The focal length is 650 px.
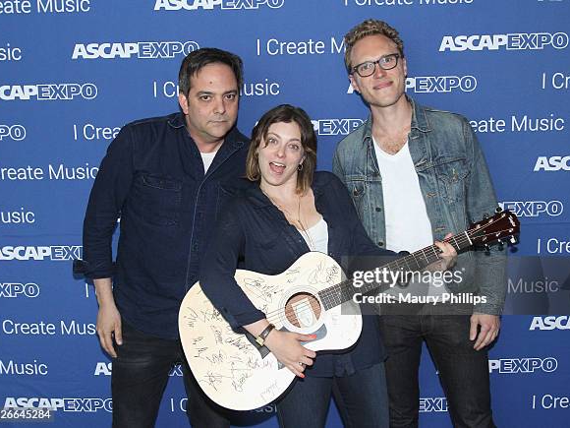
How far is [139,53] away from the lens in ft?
10.0

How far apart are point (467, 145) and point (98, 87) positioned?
5.67ft

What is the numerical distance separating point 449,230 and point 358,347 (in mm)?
616

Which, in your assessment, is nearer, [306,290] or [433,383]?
[306,290]

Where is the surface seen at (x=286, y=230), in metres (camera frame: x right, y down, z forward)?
(0.01, 0.06, 2.34)

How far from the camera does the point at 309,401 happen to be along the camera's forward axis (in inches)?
90.7

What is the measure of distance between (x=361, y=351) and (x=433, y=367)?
44.3 inches

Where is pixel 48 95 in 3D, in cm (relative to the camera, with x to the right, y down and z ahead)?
(-113, -57, 310)

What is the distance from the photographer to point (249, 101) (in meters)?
3.12

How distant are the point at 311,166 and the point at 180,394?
164 cm

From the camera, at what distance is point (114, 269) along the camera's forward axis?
2780 mm

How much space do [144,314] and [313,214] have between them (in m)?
0.83

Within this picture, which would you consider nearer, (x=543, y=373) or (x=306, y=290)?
(x=306, y=290)

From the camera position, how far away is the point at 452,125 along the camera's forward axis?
2.63 m

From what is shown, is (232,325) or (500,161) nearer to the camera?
(232,325)

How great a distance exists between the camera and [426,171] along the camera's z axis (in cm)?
257

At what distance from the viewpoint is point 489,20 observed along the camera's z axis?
297cm

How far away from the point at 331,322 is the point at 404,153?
2.45 feet

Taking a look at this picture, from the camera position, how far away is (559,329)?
3.25 m

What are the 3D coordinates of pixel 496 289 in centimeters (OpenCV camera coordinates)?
(86, 31, 261)

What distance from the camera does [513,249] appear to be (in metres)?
3.16
